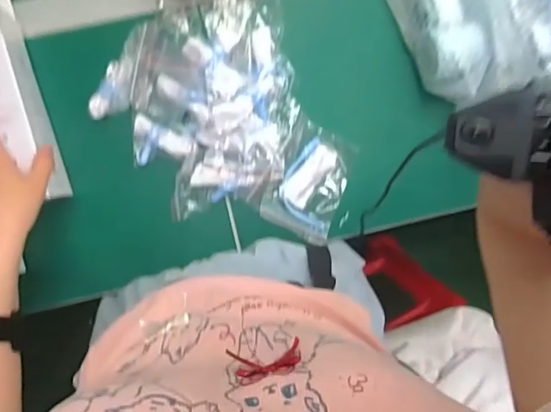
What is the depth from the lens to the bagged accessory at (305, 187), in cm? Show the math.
Opposite edges: (329, 133), (290, 231)
Physical size across the view ≈ 12.2 cm
Apparent size = √((329 − 290)² + (231 − 133)²) = 105 px
Focal length ≈ 480 px
Depth = focal length × physical size / apparent size = 480 × 12.2 / 105 = 55.8 cm
